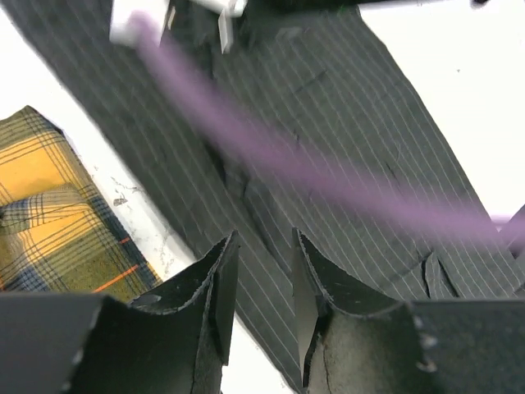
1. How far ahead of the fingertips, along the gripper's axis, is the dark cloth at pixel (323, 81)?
Close to 8.2 inches.
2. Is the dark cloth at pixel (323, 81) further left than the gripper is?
no
